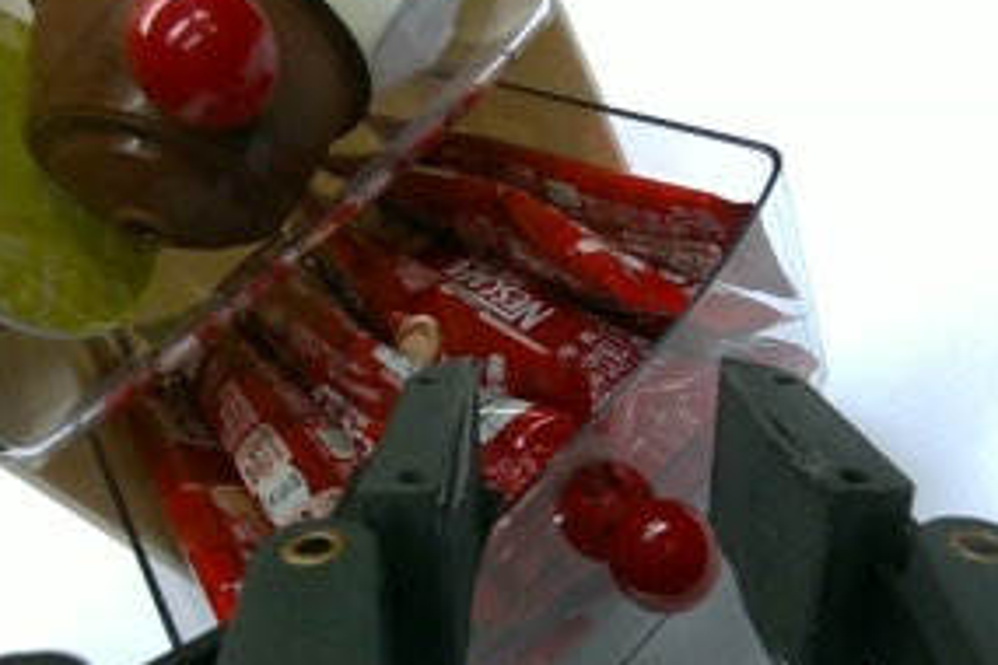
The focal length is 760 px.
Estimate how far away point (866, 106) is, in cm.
24.6
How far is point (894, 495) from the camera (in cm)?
6.9
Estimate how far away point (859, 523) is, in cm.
7.0
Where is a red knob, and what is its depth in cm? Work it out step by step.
Location: (201, 43)
Endpoints: (127, 52), (274, 52)
Span in pixels = 274 - 127 = 147 px
Physical span: about 1.6 cm
Distance from the camera = focal length * physical span / span in pixels = 760 * 1.6 / 147 = 8.3 cm
